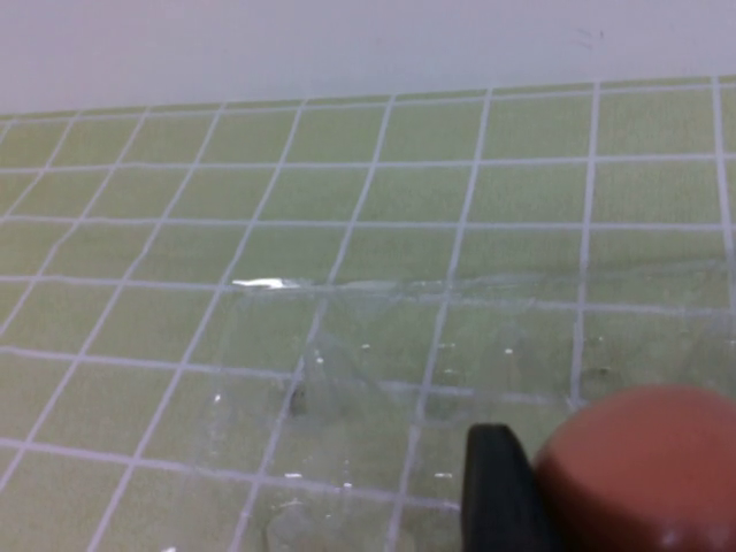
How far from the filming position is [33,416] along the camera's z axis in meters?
0.26

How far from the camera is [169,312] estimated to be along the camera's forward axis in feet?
0.94

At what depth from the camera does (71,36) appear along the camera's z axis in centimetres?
37.3

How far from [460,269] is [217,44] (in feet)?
0.60

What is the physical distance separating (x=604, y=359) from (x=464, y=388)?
46mm

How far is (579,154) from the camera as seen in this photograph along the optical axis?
29.8 centimetres

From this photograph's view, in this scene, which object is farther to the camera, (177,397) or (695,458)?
(177,397)

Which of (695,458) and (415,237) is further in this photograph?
(415,237)

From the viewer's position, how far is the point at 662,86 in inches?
12.18

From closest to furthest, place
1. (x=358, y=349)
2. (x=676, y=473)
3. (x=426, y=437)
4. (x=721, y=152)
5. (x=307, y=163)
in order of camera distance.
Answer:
(x=676, y=473) < (x=426, y=437) < (x=358, y=349) < (x=721, y=152) < (x=307, y=163)

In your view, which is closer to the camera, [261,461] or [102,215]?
[261,461]

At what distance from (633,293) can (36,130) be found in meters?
0.33

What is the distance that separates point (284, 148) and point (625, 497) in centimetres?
27.0

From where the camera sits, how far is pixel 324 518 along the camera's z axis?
0.21 m

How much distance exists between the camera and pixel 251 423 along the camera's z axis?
0.24 meters

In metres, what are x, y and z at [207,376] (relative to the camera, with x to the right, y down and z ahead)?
(-0.058, 0.032, 0.257)

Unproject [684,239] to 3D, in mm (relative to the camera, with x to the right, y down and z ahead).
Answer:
(116, -19, 257)

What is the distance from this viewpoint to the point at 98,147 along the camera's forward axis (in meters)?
0.37

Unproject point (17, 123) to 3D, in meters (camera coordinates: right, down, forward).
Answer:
(-0.201, -0.097, 0.406)

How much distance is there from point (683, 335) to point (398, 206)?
0.12 metres

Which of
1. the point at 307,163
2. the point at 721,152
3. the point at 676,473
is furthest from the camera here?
the point at 307,163

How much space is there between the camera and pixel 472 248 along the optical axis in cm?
27.4

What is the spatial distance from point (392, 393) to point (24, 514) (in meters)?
0.13
